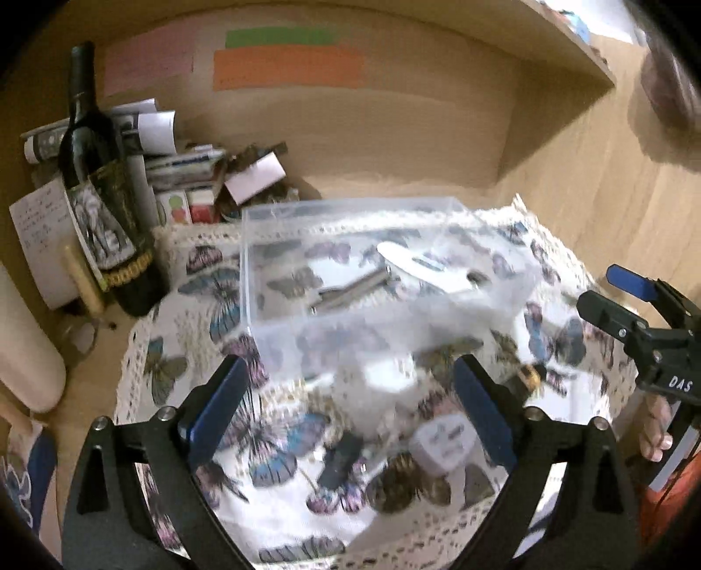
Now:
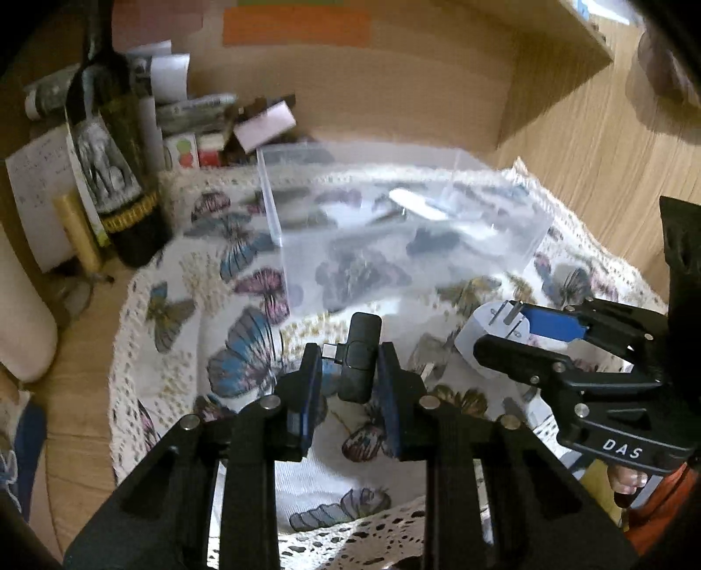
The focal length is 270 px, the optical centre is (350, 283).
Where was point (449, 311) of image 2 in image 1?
[422, 379]
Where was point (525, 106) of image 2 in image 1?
[525, 138]
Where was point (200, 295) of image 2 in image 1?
[192, 354]
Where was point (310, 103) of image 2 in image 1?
[304, 148]
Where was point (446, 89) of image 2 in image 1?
[443, 126]
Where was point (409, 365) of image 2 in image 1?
[375, 431]
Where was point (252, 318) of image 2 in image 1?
hidden
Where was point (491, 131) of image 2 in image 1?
[491, 166]
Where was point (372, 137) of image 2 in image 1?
[367, 180]
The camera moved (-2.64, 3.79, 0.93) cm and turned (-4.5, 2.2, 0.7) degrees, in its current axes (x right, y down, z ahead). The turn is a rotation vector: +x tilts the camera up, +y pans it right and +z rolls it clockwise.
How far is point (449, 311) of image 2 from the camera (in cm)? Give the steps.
Same point in image 1: (422, 379)
Lens distortion: too large to triangulate
Depth by eye ≈ 20.2 cm
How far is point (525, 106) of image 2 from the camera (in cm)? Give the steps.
Same point in image 1: (525, 138)
Lens distortion: too large to triangulate
Depth by eye ≈ 35.3 cm
